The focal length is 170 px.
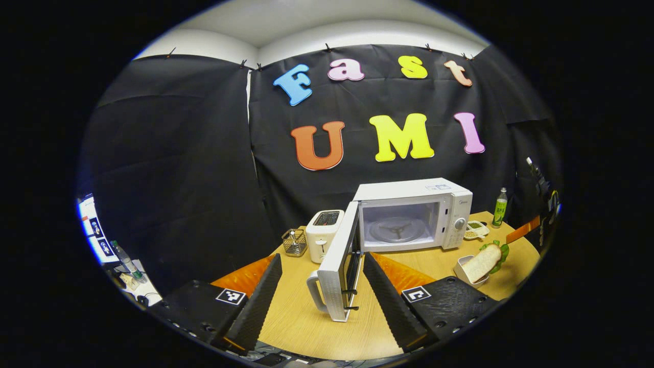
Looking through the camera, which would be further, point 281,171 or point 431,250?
point 281,171

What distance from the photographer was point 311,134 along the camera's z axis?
2.837ft

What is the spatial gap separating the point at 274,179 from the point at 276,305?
748 millimetres

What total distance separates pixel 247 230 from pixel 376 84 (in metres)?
1.219

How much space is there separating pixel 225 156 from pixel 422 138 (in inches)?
42.24

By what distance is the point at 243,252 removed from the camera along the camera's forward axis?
78.6cm

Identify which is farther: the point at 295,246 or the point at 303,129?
the point at 303,129

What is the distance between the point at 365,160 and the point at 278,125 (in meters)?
0.546

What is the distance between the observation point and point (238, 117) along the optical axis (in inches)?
30.28

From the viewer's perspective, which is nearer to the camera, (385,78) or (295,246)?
(295,246)

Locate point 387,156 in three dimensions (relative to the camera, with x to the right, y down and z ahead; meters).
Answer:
(0.333, -0.183, 0.824)

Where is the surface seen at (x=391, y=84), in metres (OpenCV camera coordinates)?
(0.391, -0.683, 0.729)

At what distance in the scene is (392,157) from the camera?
0.819m

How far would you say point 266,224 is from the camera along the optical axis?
938 mm

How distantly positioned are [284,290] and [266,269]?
39.9 cm

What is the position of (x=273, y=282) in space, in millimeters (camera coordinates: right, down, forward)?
(-41, 87, 104)

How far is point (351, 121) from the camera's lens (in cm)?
82.9

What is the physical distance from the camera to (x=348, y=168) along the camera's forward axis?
86.6 centimetres

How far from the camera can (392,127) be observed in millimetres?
793

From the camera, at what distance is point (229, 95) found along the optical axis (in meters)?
0.692

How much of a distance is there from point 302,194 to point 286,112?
565 millimetres
